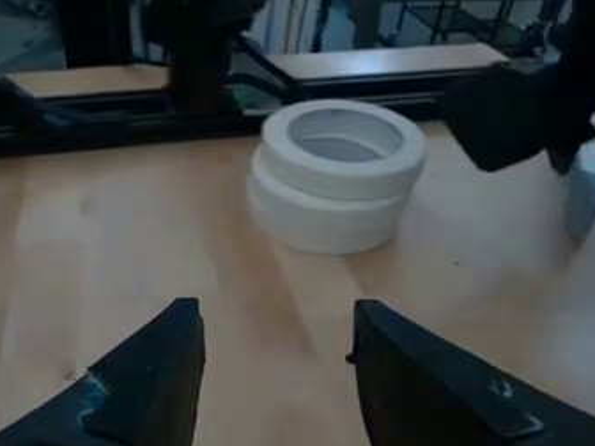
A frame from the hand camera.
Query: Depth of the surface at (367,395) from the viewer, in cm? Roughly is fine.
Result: 10
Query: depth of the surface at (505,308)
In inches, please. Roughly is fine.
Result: 15
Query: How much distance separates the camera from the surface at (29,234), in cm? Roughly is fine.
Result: 38
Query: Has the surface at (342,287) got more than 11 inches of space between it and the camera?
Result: yes
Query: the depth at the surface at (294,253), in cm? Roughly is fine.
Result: 39
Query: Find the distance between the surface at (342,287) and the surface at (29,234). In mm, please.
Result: 218
